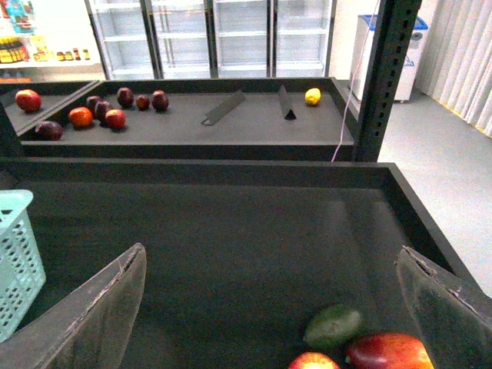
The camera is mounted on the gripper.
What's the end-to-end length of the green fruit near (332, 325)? It's 3.8 inches long.
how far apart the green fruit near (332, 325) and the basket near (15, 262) It comes to 19.6 inches.
